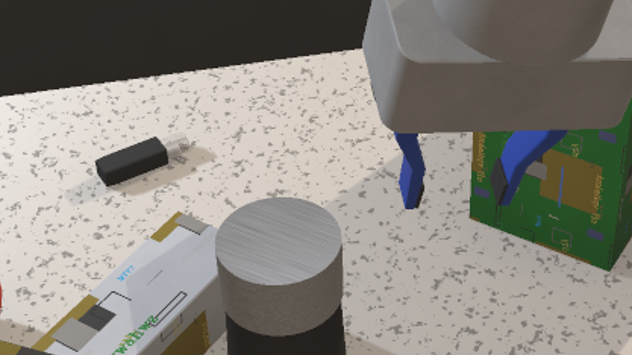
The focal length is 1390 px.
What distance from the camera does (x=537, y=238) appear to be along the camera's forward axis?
75.1cm

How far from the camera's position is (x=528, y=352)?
69.7 centimetres

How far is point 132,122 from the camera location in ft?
2.782

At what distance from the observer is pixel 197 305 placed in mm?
682

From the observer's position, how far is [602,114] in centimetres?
58.1

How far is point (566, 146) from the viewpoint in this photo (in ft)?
2.298

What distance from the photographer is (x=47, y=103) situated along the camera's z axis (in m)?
0.864

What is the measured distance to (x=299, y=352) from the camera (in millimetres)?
337
